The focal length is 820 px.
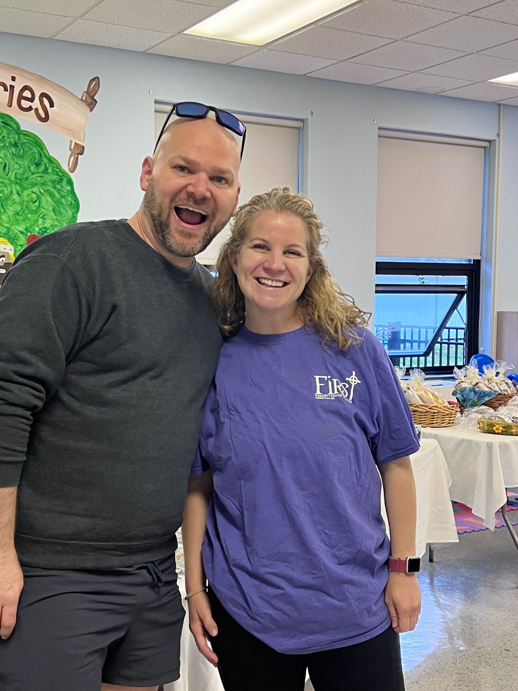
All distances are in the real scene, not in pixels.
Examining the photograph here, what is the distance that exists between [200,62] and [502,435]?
319cm

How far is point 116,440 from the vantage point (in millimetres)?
1470

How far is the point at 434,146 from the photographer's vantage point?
6490 mm

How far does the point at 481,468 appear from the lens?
3.67 m

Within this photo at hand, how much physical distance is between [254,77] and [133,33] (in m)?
1.07

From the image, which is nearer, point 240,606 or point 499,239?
point 240,606

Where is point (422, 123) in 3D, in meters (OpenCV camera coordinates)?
(1.25, -1.69, 6.33)

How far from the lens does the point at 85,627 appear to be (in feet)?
4.71

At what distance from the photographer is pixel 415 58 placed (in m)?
5.30

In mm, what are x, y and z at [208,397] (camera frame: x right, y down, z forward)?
(-98, 103, 1610)

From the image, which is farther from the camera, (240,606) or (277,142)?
(277,142)

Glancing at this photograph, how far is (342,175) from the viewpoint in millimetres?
6010

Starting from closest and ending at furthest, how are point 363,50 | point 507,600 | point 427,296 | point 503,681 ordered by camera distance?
point 503,681
point 507,600
point 363,50
point 427,296

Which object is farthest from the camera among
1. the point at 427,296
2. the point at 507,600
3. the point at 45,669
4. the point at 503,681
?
the point at 427,296

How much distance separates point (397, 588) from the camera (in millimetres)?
1560

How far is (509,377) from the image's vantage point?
463 centimetres

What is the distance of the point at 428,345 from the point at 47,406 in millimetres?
5624

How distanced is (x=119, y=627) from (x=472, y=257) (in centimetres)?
574

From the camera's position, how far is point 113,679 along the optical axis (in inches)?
61.0

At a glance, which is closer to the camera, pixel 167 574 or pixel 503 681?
pixel 167 574

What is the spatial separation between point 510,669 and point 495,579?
104 cm

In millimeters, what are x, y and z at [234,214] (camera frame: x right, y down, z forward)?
(-49, -266, 1692)

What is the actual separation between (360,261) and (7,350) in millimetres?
4929
